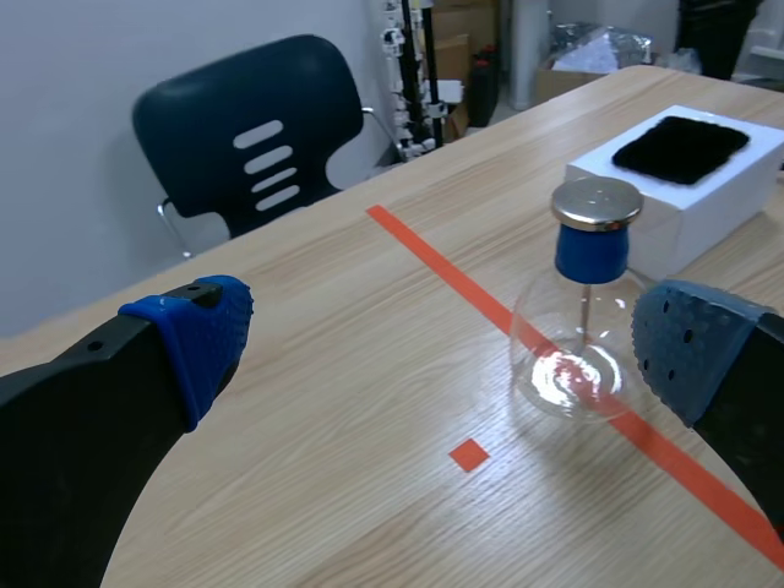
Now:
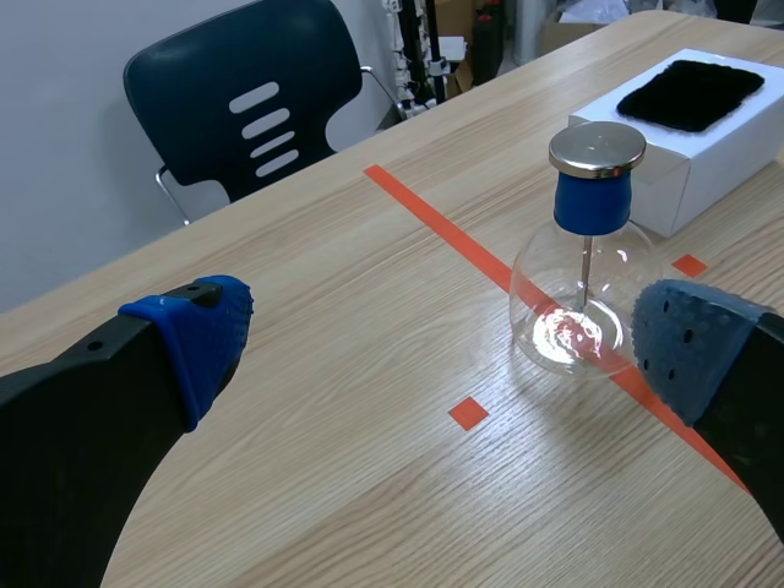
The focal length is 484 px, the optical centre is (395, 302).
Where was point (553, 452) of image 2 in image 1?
[553, 496]
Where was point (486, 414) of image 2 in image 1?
[487, 456]
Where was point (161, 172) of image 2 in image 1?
[163, 204]
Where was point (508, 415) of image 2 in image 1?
[509, 458]
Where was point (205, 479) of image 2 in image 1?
[202, 518]
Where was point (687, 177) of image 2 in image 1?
[680, 227]
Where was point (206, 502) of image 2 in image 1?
[203, 543]
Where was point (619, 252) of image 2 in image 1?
[617, 301]
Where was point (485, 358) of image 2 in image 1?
[485, 399]
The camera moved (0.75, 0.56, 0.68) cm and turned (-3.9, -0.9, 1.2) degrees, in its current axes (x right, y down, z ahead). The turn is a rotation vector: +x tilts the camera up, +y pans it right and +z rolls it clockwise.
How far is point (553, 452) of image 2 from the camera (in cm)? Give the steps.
Match in image 1: (553, 496)
Lens distortion: small
With the camera's turn undone = (553, 496) rotated by (3.9, 0.9, -1.2) degrees = (561, 456)
Disparity in x = 561 - 553 = 8 px, too small to triangulate
Estimated depth ≈ 29.6 cm
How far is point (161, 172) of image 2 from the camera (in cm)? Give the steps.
Match in image 1: (163, 204)
Lens distortion: small
With the camera's turn undone = (163, 204) rotated by (3.9, 0.9, -1.2) degrees = (166, 175)
Disparity in x = 166 - 161 = 5 px, too small to triangulate
Estimated depth ≈ 88.4 cm
